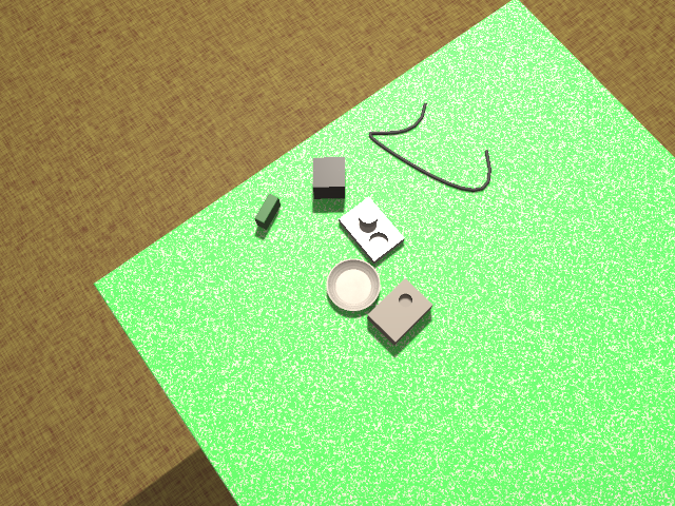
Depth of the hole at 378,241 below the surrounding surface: 0.012 m
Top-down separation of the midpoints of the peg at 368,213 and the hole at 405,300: 0.155 m
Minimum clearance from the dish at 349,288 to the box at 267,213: 0.133 m
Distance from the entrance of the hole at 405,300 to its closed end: 0.010 m
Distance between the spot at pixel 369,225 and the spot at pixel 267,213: 0.169 m
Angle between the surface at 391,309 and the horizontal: 0°
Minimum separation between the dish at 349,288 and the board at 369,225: 0.008 m
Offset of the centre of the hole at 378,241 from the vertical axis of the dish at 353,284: 0.084 m
